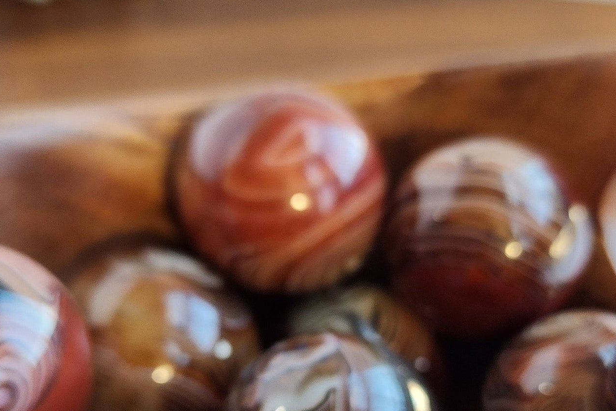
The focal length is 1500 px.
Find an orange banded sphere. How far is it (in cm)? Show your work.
Location: (281, 191)
Edge pixels: (189, 145), (374, 236)
Apparent size = √((374 - 189)² + (236 - 145)²) = 206 px
Physical size ≈ 3.4 cm
Depth = focal length × physical size / apparent size = 1500 × 3.4 / 206 = 24.8 cm
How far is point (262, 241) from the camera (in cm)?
24.3
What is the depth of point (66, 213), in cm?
25.1
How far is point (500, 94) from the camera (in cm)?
26.4
